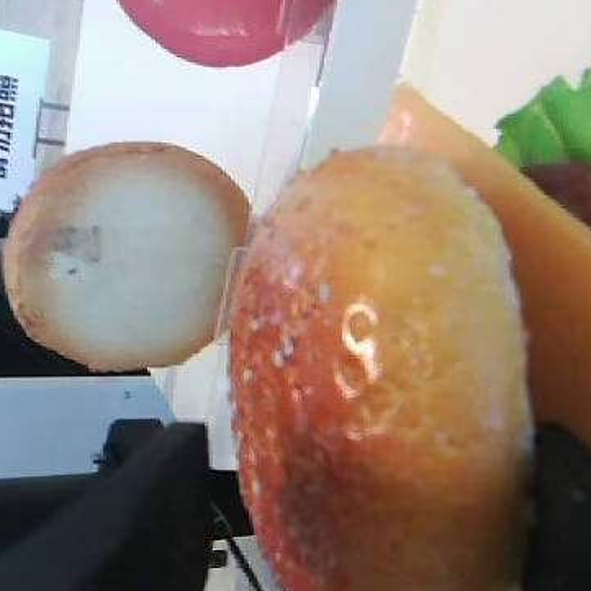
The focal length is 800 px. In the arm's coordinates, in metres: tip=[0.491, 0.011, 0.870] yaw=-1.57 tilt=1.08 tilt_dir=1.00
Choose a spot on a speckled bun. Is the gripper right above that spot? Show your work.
Speckled bun: pixel (383, 410)
Where the gripper would land: (362, 474)
Gap right in the picture: about 0.021 m
Gap up in the picture: about 0.010 m
Picture right, in the arm's axes = (cos(yaw), sin(yaw)) = (cos(-1.57), sin(-1.57)) = (0.001, -1.000)
Picture up, in the arm's axes = (-sin(yaw), cos(yaw)) = (1.000, 0.001)
Move = gap right * picture right + gap up * picture up = 0.021 * (0.001, -1.000) + 0.010 * (1.000, 0.001) = (0.010, -0.021) m
New position = tip + move = (0.491, 0.011) + (0.010, -0.021) = (0.501, -0.010) m
Distance to move = sqrt(0.010^2 + (-0.021)^2) = 0.023 m
Lined up (within 0.02 m)? 0.023 >= 0.02, so no
